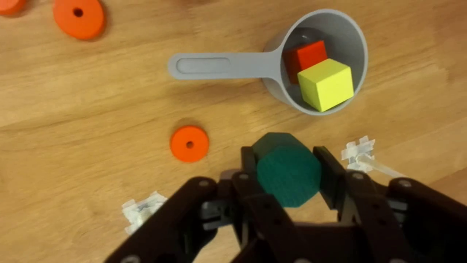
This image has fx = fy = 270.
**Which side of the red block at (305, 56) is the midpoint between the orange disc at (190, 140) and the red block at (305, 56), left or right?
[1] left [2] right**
[1]

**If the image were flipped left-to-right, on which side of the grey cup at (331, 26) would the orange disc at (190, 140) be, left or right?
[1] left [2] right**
[2]

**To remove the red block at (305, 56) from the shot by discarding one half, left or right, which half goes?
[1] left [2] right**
[2]

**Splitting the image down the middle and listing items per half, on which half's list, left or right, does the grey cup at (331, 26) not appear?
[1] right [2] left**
[2]

